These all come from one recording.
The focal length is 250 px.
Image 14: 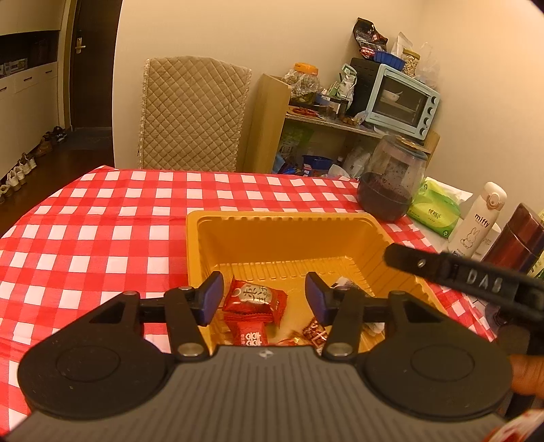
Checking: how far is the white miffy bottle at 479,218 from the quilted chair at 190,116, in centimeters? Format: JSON {"value_cm": 101.7}
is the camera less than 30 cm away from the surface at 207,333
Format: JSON {"value": true}
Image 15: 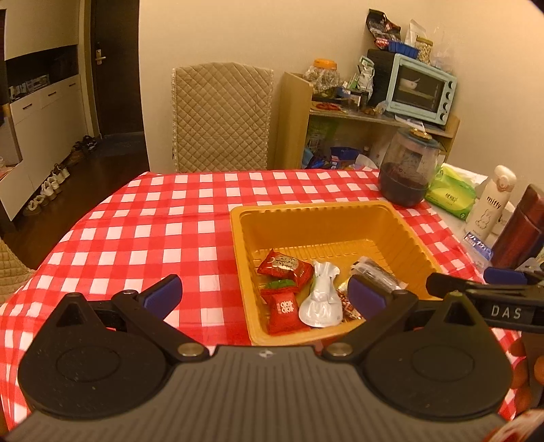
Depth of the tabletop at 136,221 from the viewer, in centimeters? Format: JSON {"value_cm": 41.3}
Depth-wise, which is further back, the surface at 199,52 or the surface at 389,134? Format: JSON {"value": "surface at 389,134"}
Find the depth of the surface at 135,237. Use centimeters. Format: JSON {"value_cm": 38.6}
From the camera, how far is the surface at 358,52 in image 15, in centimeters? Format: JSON {"value_cm": 111.2}
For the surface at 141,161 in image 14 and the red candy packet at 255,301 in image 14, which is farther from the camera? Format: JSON {"value": "surface at 141,161 in image 14"}
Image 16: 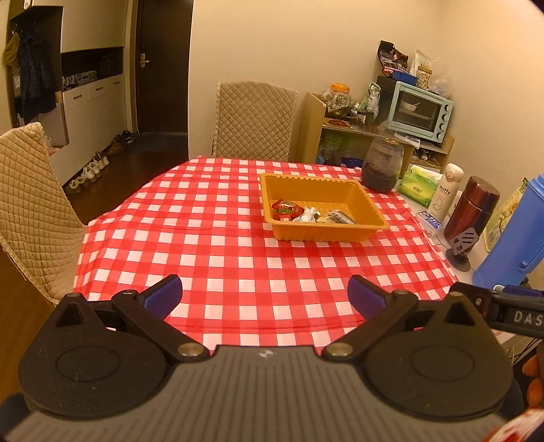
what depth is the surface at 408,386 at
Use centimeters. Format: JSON {"value_cm": 4.1}
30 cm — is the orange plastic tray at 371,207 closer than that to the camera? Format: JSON {"value": false}
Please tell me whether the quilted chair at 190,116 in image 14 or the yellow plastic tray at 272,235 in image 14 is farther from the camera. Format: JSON {"value": "quilted chair"}
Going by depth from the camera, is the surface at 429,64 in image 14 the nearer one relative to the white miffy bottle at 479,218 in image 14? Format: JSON {"value": false}
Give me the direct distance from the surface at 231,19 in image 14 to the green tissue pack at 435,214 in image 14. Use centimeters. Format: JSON {"value_cm": 114.7}
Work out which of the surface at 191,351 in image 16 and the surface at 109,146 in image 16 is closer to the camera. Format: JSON {"value": "surface at 191,351 in image 16"}
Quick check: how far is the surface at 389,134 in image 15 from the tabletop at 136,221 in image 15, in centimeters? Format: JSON {"value_cm": 125.7}
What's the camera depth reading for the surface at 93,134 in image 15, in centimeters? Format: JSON {"value_cm": 243.1}
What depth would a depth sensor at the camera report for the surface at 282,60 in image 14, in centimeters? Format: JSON {"value_cm": 108.9}
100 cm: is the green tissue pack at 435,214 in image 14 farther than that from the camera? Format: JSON {"value": false}
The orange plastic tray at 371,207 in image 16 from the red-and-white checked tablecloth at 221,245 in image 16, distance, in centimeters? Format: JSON {"value_cm": 36.1}
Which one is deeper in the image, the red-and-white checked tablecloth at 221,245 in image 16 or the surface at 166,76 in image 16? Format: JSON {"value": "surface at 166,76 in image 16"}
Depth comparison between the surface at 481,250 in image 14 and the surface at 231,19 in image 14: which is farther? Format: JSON {"value": "surface at 231,19 in image 14"}
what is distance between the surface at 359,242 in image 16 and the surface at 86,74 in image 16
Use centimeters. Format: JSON {"value_cm": 293.3}
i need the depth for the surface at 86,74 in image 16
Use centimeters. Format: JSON {"value_cm": 187.5}
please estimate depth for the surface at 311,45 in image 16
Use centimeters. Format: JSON {"value_cm": 127.6}
